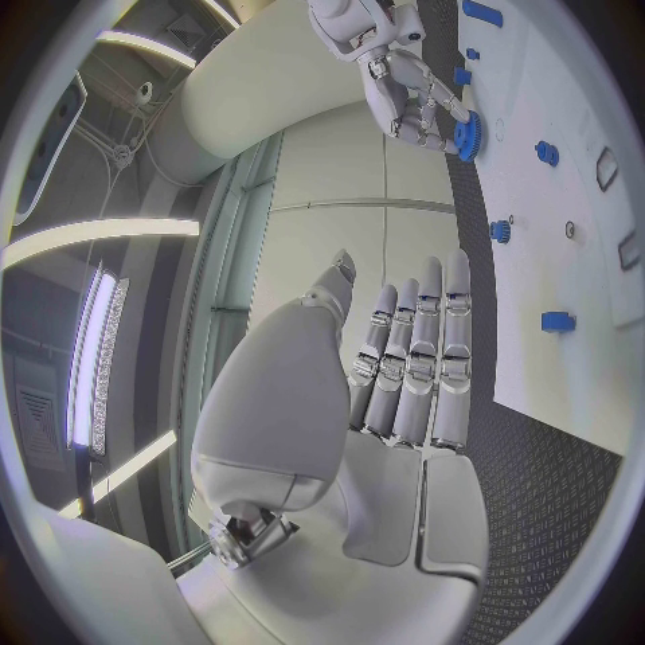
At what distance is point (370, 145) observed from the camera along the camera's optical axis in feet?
3.284

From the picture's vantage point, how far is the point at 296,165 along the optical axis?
1185mm

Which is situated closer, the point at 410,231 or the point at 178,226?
the point at 410,231

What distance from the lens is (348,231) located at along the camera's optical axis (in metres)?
1.016

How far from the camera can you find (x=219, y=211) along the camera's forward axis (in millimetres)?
1575

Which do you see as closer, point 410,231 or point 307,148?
point 410,231

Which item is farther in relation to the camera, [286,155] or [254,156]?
[254,156]

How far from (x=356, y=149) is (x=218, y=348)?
6.221ft

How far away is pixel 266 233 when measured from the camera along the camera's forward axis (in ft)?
3.947

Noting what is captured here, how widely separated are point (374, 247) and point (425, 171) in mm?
550

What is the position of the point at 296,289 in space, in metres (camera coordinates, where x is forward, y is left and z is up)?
(1.088, 0.181, 0.177)

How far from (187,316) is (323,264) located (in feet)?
4.555

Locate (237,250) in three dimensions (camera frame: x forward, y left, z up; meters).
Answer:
(1.712, 0.931, 0.632)

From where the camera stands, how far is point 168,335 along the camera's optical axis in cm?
142.6

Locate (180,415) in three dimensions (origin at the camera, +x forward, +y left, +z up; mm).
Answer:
(1424, 1482, -735)

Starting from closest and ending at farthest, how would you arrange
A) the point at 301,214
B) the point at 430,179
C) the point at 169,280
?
the point at 430,179 < the point at 301,214 < the point at 169,280

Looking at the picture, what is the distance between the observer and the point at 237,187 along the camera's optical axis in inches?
67.07

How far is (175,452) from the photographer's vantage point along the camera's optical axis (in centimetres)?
136.9

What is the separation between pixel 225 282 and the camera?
67.97 inches

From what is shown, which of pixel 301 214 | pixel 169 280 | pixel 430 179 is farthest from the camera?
pixel 169 280

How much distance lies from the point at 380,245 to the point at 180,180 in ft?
6.849

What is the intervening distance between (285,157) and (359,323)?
1238 mm

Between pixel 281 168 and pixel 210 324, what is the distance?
1.407 meters
